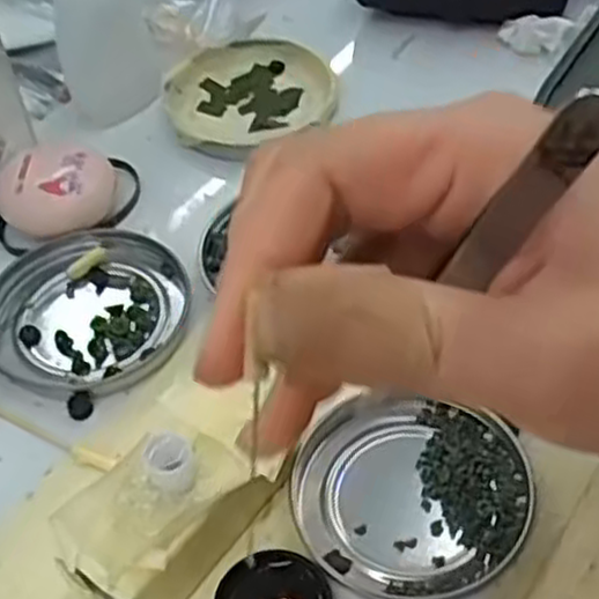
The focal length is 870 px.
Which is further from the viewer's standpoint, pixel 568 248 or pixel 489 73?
pixel 489 73

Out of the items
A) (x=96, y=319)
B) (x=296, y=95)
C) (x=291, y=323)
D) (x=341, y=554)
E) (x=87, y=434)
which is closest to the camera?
(x=291, y=323)

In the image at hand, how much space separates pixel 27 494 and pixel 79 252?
4.41 inches

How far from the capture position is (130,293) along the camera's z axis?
36.0cm

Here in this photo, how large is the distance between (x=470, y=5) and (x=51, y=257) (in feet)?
0.803

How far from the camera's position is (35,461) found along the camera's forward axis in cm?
31.4

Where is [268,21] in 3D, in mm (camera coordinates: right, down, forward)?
(-15, -146, 479)

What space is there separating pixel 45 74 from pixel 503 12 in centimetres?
23.0

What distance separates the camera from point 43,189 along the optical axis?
0.372 m

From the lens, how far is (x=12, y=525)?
29.8 centimetres

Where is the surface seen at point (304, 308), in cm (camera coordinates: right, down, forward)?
(0.1, 0.2, 14.7)

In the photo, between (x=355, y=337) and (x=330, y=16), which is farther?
(x=330, y=16)

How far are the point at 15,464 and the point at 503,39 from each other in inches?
12.25

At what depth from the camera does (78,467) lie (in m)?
0.309

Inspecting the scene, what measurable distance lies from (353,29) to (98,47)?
134 millimetres

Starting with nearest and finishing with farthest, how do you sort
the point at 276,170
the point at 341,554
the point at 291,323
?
the point at 291,323
the point at 276,170
the point at 341,554

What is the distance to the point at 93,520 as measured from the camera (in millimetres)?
254

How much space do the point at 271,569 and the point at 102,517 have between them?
0.186ft

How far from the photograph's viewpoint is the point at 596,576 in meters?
0.269

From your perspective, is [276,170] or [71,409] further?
[71,409]

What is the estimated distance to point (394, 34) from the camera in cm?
45.8

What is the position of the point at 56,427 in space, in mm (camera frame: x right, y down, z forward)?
(-89, 47, 323)

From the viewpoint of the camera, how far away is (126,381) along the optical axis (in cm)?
33.1
